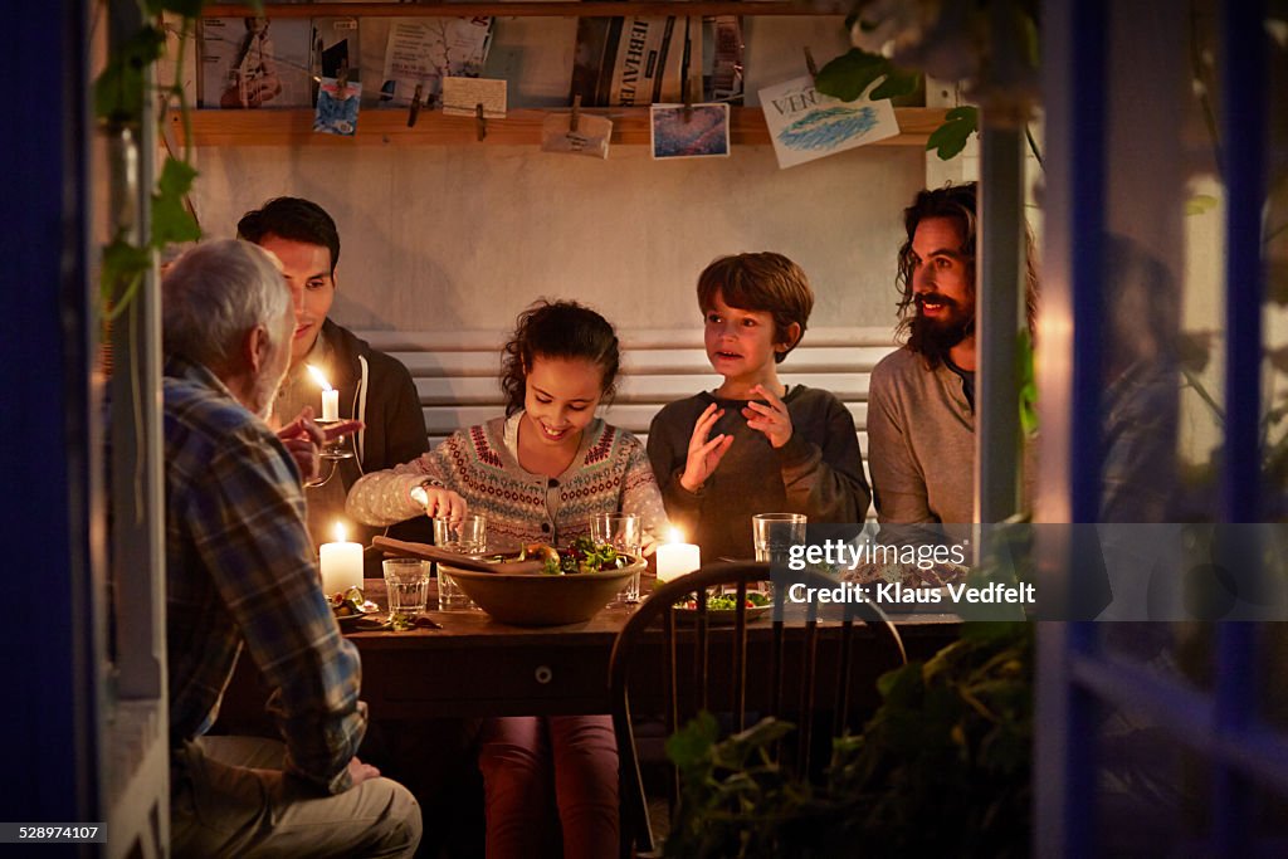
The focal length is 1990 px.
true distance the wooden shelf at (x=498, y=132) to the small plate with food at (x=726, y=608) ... 1.3 meters
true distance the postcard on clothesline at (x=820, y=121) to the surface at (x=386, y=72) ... 0.8 meters
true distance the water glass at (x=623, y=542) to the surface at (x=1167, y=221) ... 1.4 meters
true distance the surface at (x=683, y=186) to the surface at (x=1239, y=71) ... 2.2 meters
